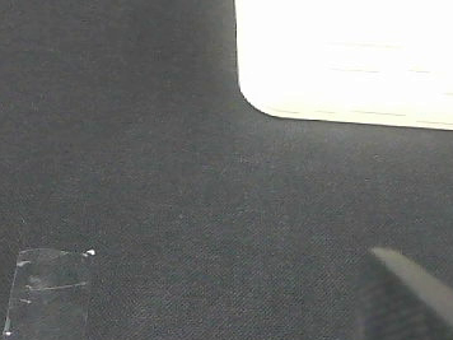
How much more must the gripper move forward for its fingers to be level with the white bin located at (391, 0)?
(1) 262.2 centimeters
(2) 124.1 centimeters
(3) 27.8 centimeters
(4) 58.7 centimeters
(3) 27.8 centimeters
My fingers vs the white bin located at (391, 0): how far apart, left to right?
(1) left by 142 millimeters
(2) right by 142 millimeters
(2) right by 142 millimeters
